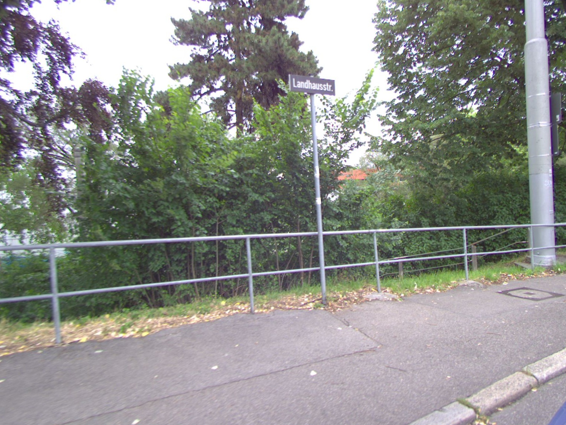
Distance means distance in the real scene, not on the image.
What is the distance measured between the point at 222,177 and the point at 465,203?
865 centimetres

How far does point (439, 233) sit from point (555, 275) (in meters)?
4.64

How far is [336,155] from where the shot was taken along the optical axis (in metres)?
6.63

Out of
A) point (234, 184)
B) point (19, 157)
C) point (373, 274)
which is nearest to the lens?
point (234, 184)

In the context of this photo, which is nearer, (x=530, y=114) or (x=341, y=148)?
(x=341, y=148)

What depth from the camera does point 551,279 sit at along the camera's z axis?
22.0 feet

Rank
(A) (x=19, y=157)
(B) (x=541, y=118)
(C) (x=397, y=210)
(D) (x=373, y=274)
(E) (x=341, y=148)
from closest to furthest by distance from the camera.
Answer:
(E) (x=341, y=148) → (B) (x=541, y=118) → (A) (x=19, y=157) → (C) (x=397, y=210) → (D) (x=373, y=274)

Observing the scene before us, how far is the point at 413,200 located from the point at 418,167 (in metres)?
2.61

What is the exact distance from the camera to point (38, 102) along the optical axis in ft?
30.6

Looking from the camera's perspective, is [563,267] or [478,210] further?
[478,210]

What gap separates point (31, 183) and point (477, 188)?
13.9 m

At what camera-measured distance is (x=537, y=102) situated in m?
7.71

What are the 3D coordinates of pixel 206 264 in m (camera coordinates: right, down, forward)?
(-1.54, 1.00, 7.54)

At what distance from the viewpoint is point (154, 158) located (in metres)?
6.10

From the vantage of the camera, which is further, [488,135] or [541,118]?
[488,135]

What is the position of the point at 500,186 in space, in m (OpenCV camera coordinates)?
(7.00, -0.79, 12.08)

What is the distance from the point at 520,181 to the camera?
1195cm

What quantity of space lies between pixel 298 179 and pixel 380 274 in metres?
7.40

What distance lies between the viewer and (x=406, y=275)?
37.4ft

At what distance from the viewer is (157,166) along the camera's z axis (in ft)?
19.8

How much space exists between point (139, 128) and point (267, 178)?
2366 mm

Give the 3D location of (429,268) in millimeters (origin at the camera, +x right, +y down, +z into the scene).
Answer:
(4433, 1619, 11354)

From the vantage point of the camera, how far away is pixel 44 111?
9427mm
